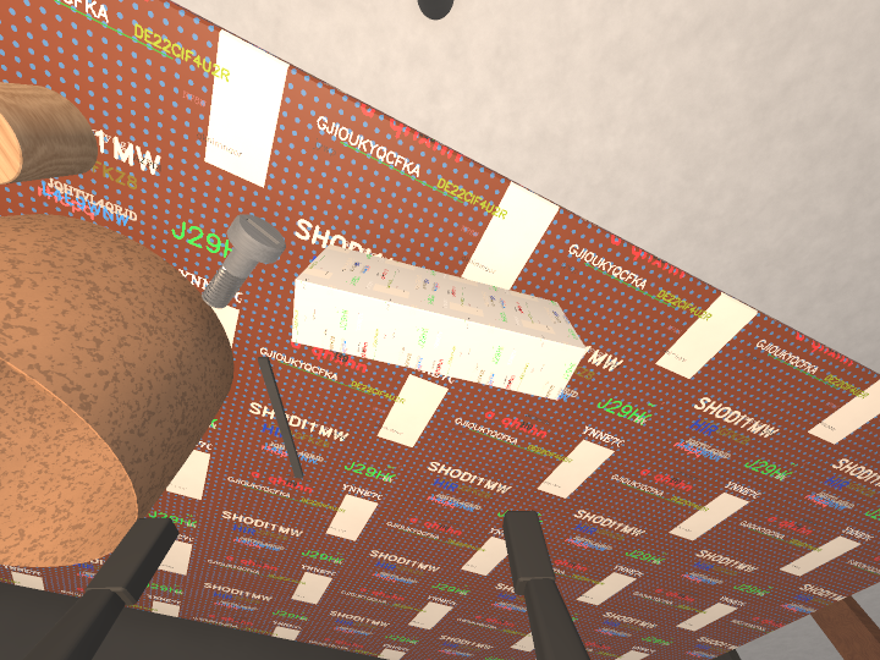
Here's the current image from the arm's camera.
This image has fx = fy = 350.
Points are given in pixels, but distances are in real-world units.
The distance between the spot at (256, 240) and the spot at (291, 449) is 0.253 m.
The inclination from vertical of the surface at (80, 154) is 0°.
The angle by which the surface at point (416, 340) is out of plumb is 90°.
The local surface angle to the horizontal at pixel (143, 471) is 90°.
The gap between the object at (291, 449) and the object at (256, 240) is 0.065 m.
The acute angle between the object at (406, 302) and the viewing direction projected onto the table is 77°.
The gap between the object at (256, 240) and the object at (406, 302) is 0.029 m.
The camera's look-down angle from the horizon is 60°.
